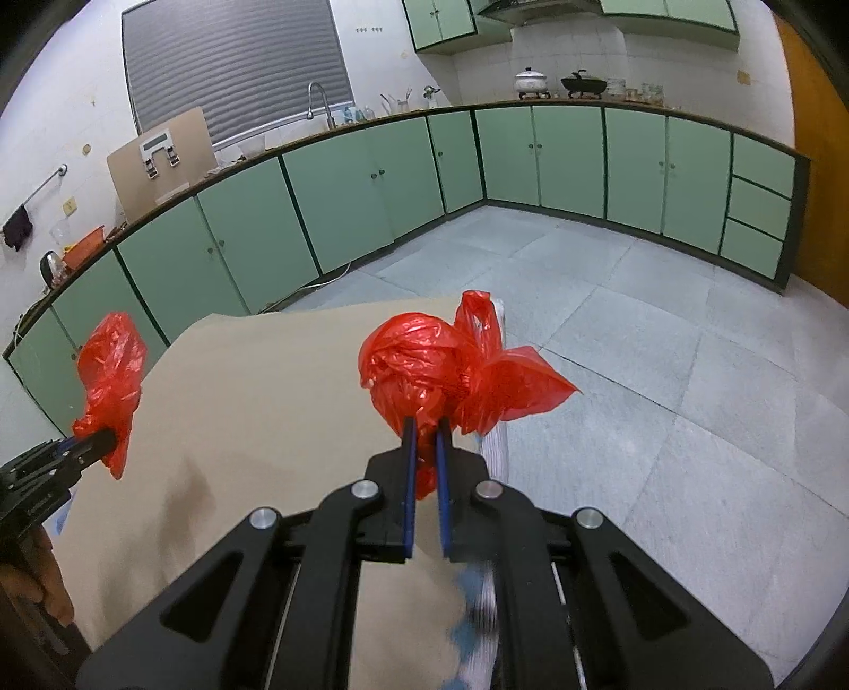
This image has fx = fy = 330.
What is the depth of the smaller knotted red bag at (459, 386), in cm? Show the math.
Real size ≈ 6.0 cm
Opposite edges: (410, 312), (489, 431)
Size in pixels = √((489 - 410)² + (431 - 312)²) = 143 px
Depth = focal length · real size / size in pixels = 330 · 6.0 / 143 = 13.8 cm
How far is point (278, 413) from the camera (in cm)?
28.8
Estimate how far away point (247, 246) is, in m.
1.304
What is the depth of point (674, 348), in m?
0.871
